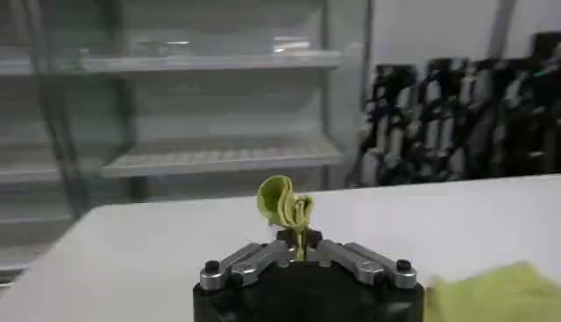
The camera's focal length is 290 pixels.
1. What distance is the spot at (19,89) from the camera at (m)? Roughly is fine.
1.18 m
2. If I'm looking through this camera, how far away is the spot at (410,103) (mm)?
1104 mm
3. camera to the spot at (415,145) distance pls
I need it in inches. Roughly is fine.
51 in
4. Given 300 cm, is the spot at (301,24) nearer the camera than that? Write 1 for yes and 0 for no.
1
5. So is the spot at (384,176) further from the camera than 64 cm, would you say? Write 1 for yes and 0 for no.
1
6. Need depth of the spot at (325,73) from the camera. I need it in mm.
1357 mm
